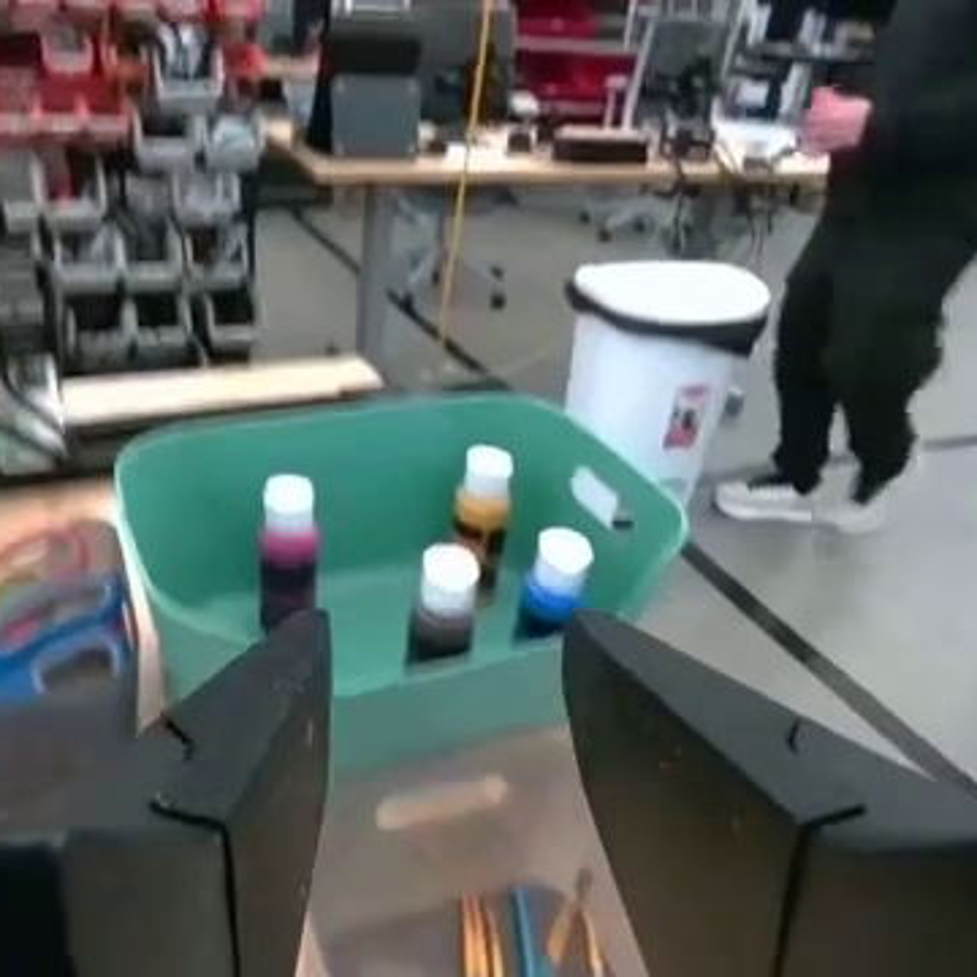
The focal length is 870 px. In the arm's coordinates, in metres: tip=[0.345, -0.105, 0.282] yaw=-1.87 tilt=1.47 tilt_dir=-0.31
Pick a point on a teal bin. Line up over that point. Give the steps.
Teal bin: pixel (375, 451)
Spot straight below the gripper: below the image
Offset right in the image ≈ 0.006 m
Offset up in the image ≈ 0.403 m
Image right, in the arm's axes = (cos(yaw), sin(yaw)) = (cos(-1.87), sin(-1.87)) = (-0.295, -0.956)
Image up, in the arm's axes = (-sin(yaw), cos(yaw)) = (0.956, -0.295)
Move = offset right * image right + offset up * image up = 0.006 * (-0.295, -0.956) + 0.403 * (0.956, -0.295) = (0.383, -0.125) m
Goal = tip + move = (0.345, -0.105) + (0.383, -0.125) = (0.728, -0.230) m
Length of the move = sqrt(0.383^2 + (-0.125)^2) = 0.403 m
Already lined up (within 0.02 m)? 0.403 >= 0.02, so no
